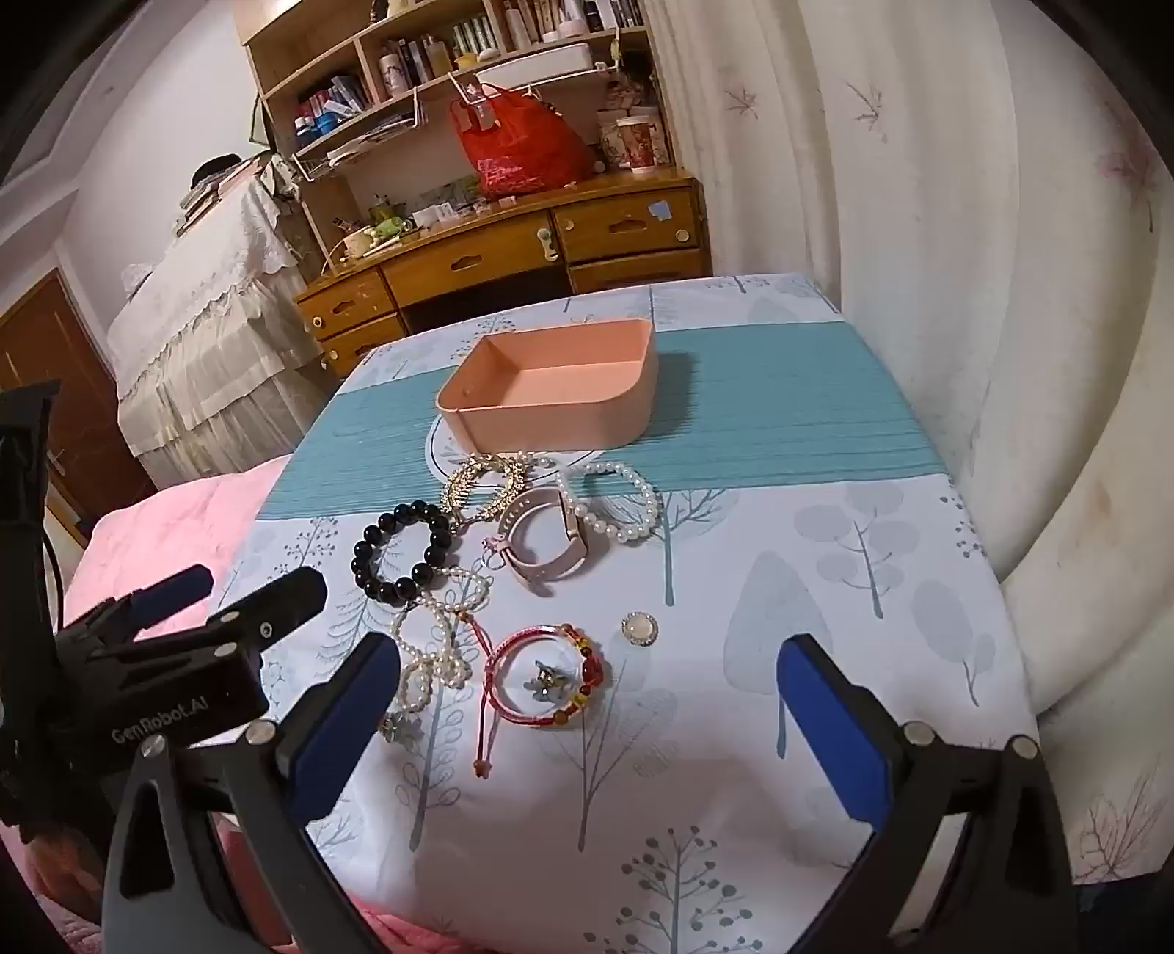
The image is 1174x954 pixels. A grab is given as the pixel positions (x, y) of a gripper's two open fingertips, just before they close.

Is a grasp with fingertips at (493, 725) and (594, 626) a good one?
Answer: Yes

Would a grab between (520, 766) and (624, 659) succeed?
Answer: No

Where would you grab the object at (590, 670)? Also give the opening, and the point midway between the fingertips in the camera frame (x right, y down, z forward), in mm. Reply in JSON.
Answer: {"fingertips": [[475, 687], [615, 671]], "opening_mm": 79, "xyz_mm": [-25, 94, 226]}

